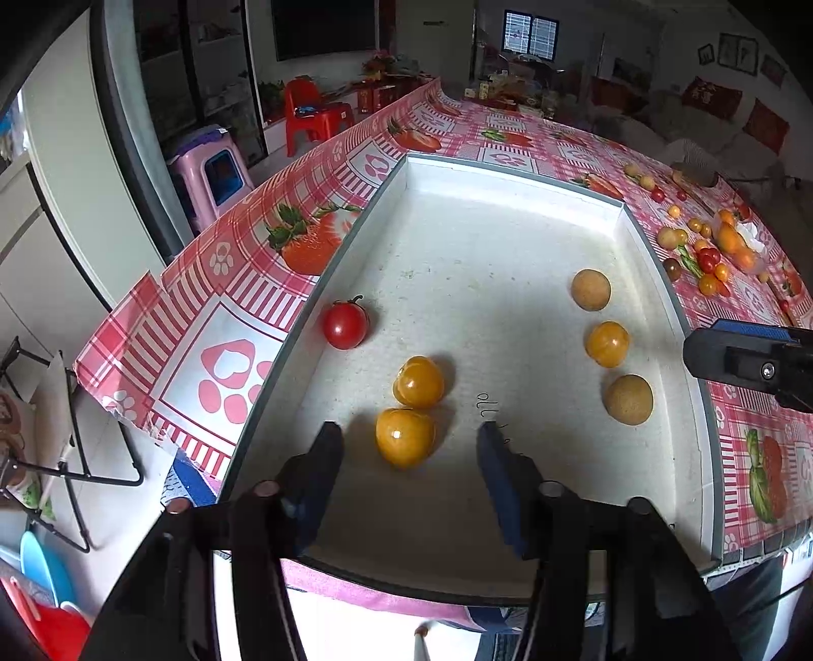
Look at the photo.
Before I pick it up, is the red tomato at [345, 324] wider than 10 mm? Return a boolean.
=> True
